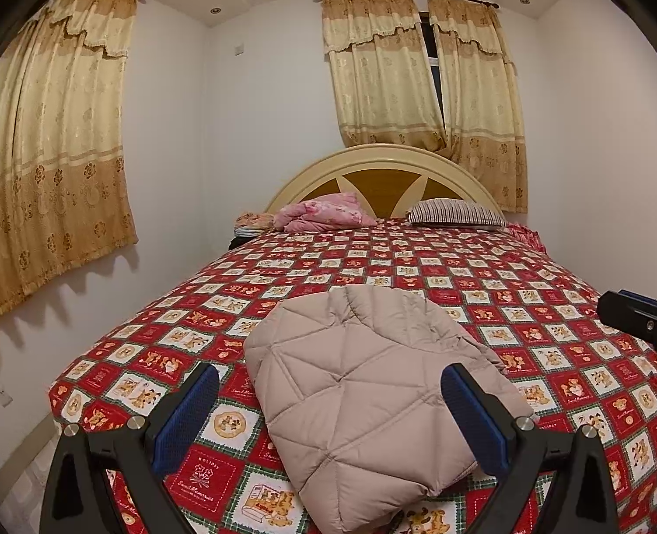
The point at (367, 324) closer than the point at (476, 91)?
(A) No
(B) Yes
B
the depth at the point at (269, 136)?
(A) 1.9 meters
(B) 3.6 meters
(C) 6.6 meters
A
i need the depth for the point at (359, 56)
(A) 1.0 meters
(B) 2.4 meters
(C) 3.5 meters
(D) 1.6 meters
D
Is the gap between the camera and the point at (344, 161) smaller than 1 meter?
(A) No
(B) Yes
A
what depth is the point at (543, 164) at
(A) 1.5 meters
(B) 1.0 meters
A
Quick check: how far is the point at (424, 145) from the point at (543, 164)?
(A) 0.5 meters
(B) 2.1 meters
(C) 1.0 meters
C
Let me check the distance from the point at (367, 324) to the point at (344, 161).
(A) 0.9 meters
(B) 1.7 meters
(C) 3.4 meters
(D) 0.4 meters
B
